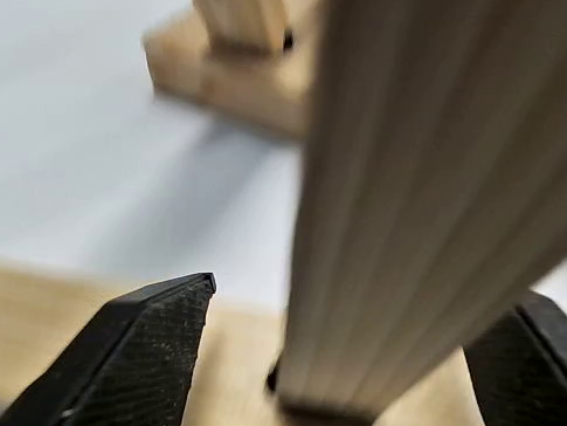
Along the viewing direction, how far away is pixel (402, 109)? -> 0.035 m.
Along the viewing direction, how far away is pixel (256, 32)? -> 0.178 m.
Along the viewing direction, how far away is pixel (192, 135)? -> 0.213 m.
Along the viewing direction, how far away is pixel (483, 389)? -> 0.067 m.
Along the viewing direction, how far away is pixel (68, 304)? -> 0.117 m.
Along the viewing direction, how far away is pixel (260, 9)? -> 0.167 m.
